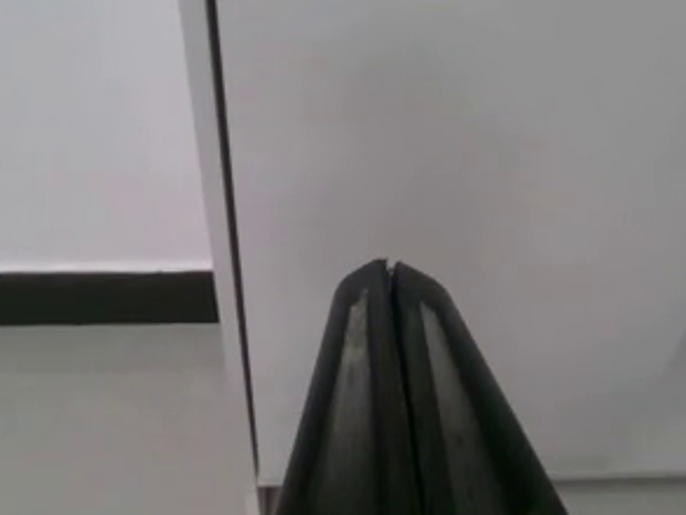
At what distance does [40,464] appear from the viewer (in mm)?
699

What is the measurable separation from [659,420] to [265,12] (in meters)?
0.465

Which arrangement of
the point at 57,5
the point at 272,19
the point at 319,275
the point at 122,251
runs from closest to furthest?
the point at 272,19 → the point at 319,275 → the point at 57,5 → the point at 122,251

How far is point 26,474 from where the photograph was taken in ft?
2.270

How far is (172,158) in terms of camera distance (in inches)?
26.93

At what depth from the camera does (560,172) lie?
0.357 meters

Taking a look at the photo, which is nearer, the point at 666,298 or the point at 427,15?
the point at 427,15

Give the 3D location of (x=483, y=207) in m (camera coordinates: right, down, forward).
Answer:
(0.066, -0.023, 0.369)

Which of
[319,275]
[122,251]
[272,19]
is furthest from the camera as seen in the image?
[122,251]

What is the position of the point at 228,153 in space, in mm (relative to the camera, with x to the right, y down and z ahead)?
(-52, -45, 339)

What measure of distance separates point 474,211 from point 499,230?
19 mm

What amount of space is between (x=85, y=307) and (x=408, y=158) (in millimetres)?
540

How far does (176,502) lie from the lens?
0.682 metres

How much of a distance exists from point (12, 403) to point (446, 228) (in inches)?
21.71

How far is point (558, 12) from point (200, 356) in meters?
0.572

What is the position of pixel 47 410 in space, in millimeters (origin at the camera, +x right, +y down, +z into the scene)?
(-297, 153, 737)

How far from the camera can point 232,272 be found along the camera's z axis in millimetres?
379

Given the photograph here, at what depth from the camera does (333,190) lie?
35.5 centimetres

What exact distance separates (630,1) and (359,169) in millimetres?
128

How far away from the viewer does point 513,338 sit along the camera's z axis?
437mm

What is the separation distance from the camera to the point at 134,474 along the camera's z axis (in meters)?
0.697

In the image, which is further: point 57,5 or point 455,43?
point 57,5
